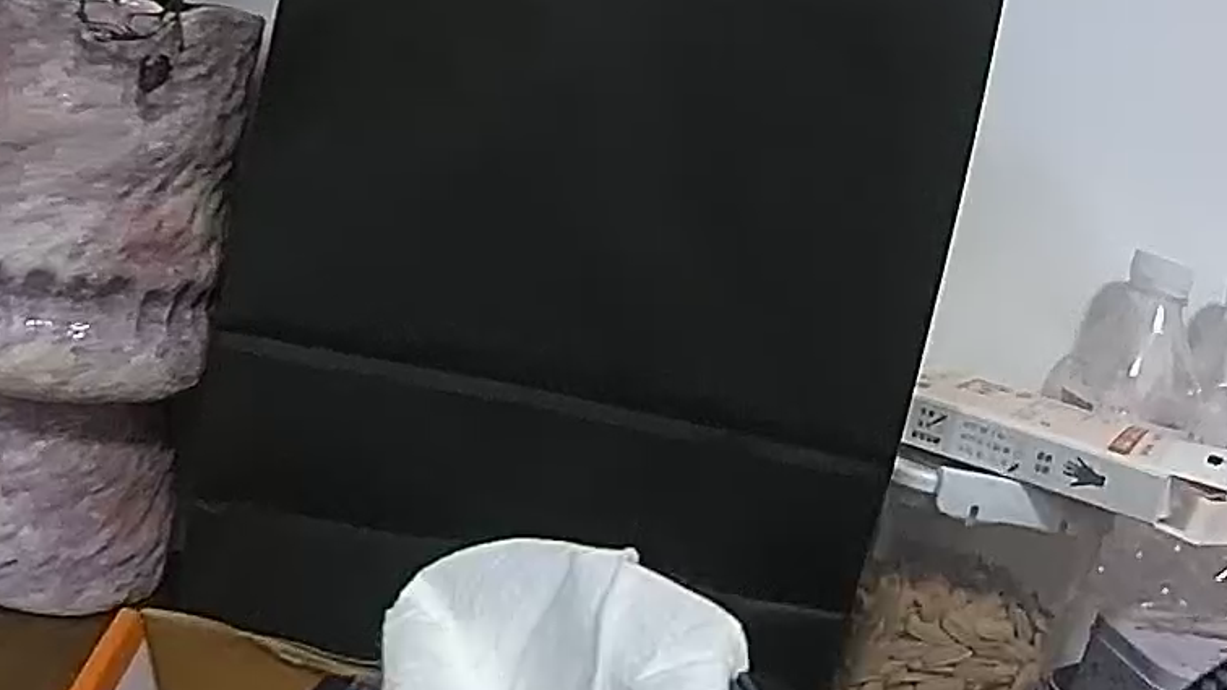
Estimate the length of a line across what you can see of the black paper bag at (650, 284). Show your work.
Actual size ≈ 25.5 cm
Edge pixels: (232, 192), (921, 345)
Size in pixels = √((921 - 232)² + (345 - 192)²) = 706 px
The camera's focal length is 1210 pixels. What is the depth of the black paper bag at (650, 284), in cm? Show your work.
Distance from the camera = focal length × actual size / size in pixels = 1210 × 25.5 / 706 = 43.7 cm
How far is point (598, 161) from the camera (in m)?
0.418
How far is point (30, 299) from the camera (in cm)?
40.2
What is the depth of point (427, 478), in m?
0.443
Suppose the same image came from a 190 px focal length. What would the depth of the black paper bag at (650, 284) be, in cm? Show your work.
Distance from the camera = focal length × actual size / size in pixels = 190 × 25.5 / 706 = 6.9 cm
